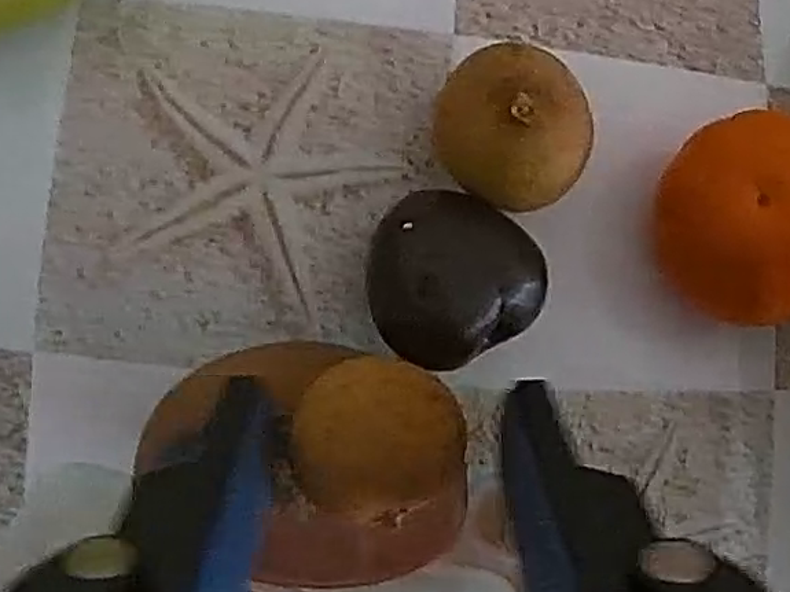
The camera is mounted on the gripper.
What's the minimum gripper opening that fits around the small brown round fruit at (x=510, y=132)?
About 2.5cm.

